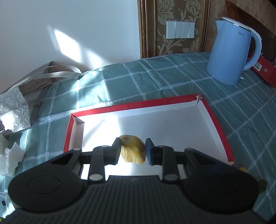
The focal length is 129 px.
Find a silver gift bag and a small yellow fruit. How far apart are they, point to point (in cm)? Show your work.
Silver gift bag: at (25, 89), depth ≈ 37.7 cm
Small yellow fruit: at (132, 149), depth ≈ 13.2 cm
Difference across the image ≈ 44.8 cm
Depth difference = 37.7 − 13.2 = 24.5 cm
Distance = √(difference across the image² + depth difference²) = √(44.8² + 24.5²) = 51.1 cm
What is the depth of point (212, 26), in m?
0.54
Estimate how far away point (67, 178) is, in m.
0.06
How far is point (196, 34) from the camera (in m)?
0.55
